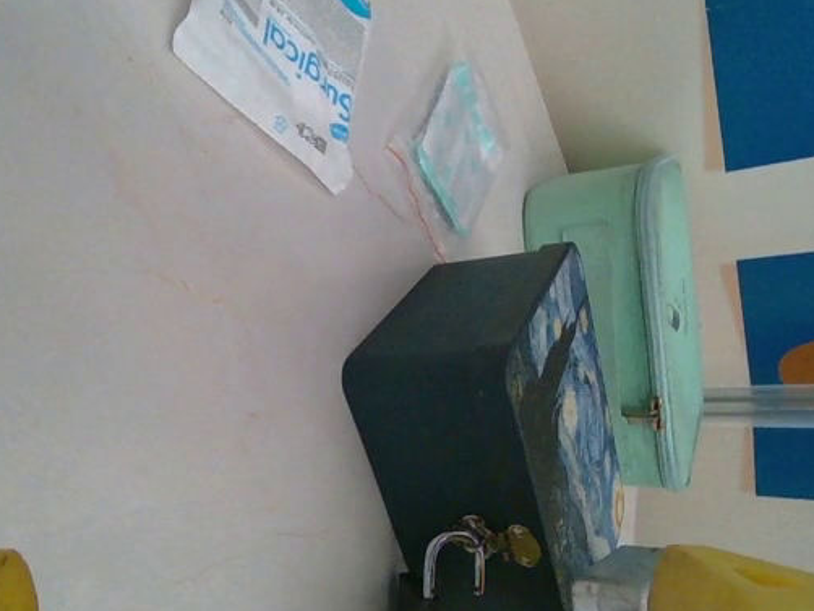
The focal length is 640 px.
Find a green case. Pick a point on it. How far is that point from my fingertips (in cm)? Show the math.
Where the fingertips would meet: at (340, 581), depth ≈ 9.4 cm
Green case: at (623, 214), depth ≈ 44.5 cm
Forward = object depth - fingertip depth = 44.5 - 9.4 = 35.1 cm
Right of the fingertips ≈ 20.4 cm
Down from the fingertips ≈ -12.6 cm
Distance = sqrt(forward^2 + right^2 + down^2) = sqrt(35.1^2 + 20.4^2 + (-12.6)^2) = 42.5 cm
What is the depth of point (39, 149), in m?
0.164
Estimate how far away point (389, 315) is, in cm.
30.2
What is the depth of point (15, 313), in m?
0.157
